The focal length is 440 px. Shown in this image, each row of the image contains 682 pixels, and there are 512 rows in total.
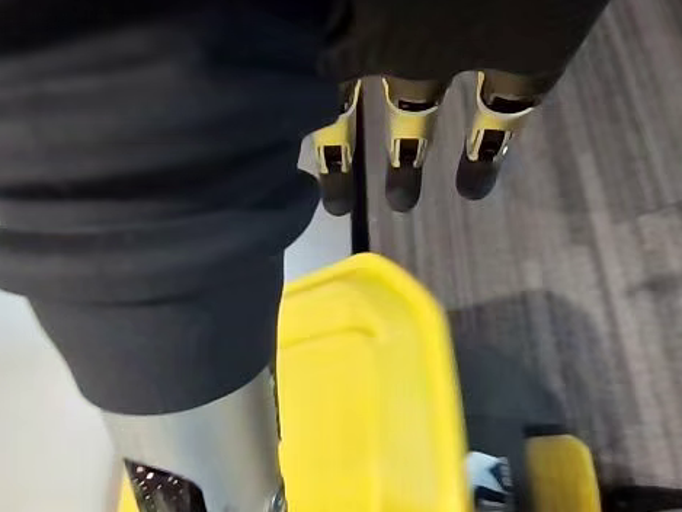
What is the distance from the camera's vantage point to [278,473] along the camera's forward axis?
0.251 feet

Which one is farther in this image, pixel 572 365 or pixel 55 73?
pixel 572 365

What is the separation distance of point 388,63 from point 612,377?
54.7cm

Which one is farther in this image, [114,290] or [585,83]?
[585,83]

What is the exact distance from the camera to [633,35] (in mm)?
616

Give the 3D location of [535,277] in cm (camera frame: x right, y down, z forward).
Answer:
(26.6, 2.9, 58.7)

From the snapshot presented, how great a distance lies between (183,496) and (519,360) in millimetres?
569

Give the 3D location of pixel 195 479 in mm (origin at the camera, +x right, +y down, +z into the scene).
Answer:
(-22, 34, 65)

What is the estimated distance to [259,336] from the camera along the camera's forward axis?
6.2 cm

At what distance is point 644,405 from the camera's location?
46.2 cm

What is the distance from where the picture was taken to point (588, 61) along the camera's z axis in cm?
64.6

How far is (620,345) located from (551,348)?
0.243 ft

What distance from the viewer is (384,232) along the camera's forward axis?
79.0 centimetres

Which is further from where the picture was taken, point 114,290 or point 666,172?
point 666,172

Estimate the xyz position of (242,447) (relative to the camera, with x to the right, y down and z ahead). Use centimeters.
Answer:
(-1.5, 3.0, 6.6)

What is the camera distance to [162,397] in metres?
0.058

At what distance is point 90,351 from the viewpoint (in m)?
0.055

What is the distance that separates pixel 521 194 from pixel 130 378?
66.3 centimetres

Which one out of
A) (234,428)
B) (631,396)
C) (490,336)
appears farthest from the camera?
(490,336)

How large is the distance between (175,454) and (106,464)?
0.448 metres

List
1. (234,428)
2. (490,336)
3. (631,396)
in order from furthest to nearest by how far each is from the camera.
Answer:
(490,336), (631,396), (234,428)

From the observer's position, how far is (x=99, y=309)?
5.2cm

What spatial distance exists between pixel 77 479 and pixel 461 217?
1.953 feet
